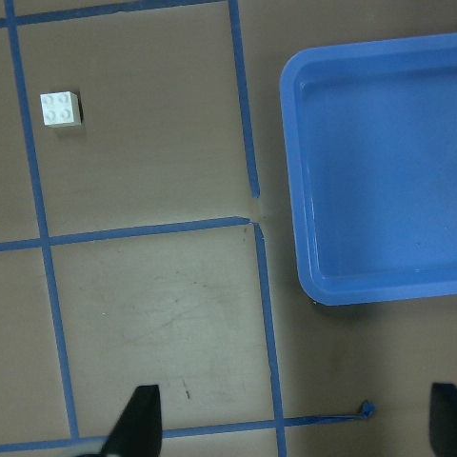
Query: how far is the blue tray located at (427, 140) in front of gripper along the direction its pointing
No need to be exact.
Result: The blue tray located at (427, 140) is 0.34 m ahead.
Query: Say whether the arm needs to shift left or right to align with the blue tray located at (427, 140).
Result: Easy: right.
